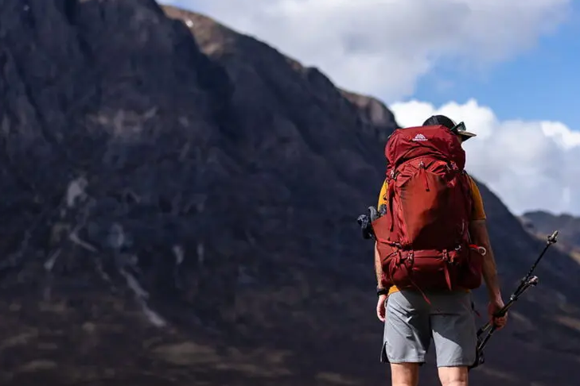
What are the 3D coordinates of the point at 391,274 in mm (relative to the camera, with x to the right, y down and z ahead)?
(688, 556, 6472)

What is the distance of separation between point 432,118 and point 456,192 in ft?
2.81

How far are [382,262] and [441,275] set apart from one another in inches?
19.3

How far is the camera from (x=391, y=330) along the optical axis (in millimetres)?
6626

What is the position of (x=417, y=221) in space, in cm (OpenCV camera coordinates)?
(85, 19, 633)

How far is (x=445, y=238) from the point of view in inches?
250

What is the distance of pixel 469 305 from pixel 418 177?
96cm

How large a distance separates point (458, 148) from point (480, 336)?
1533mm

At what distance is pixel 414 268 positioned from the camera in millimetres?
6319

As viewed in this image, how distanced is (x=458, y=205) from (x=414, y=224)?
328mm

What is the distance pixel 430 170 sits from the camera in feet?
21.0

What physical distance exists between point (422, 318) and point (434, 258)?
1.63 ft

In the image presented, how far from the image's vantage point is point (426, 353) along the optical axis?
6.68 meters

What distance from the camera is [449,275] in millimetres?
6282

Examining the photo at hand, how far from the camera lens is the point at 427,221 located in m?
6.32

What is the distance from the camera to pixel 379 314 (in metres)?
7.06

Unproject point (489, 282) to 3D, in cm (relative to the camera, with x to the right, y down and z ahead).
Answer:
(137, 61, 653)

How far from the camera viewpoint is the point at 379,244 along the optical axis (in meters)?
6.66
